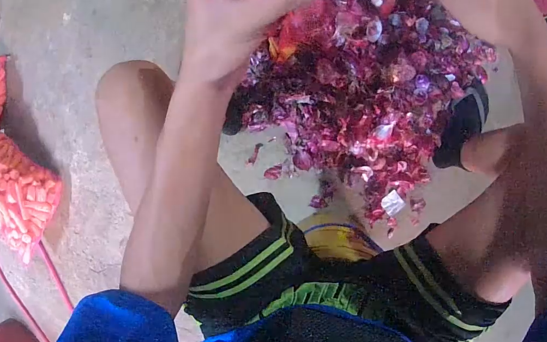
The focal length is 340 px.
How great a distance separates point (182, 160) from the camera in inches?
10.76

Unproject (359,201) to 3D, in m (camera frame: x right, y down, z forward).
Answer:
(0.209, 0.075, 0.807)

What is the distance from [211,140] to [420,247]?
1.051ft

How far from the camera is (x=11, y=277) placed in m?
1.08

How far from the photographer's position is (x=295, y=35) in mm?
657

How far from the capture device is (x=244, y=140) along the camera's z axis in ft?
2.71

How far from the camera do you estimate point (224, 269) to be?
0.38 meters

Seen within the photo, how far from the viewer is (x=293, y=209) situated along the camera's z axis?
83.3 centimetres

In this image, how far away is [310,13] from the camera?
616 mm

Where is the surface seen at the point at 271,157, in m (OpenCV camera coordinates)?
(-0.006, -0.032, 0.829)

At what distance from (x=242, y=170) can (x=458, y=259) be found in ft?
1.93

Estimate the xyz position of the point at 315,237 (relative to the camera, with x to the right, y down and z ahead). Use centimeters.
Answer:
(8.1, 12.8, 63.4)

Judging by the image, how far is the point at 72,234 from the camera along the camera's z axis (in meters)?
0.96

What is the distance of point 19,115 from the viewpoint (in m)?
1.18
